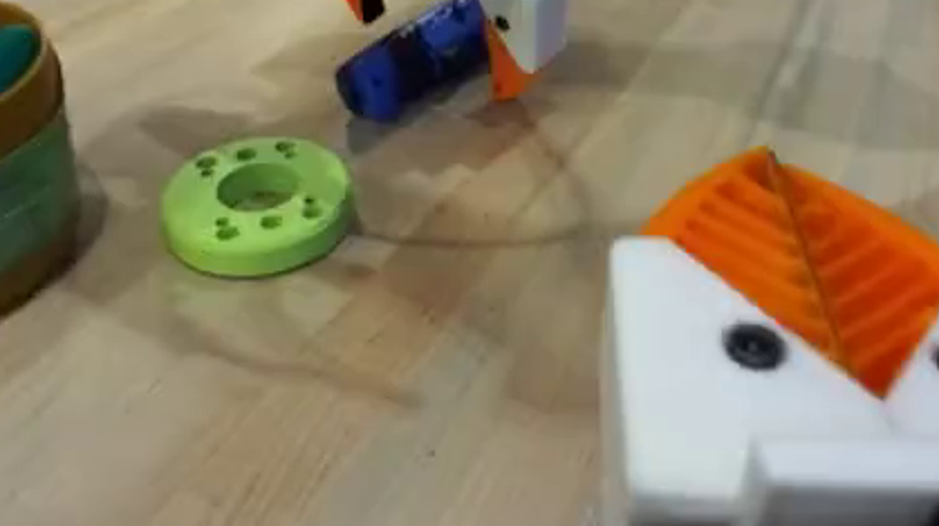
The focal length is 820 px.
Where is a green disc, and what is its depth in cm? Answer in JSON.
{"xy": [256, 207], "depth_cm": 40.9}
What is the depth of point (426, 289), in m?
0.379
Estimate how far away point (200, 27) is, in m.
0.561
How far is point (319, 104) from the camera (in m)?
0.495
